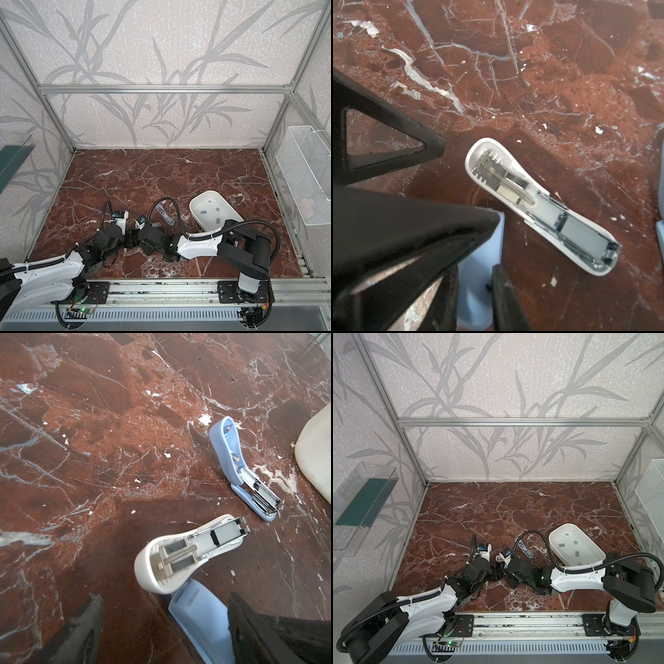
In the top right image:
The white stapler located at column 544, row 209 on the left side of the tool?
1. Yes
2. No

2

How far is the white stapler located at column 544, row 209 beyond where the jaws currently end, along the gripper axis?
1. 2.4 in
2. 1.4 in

2

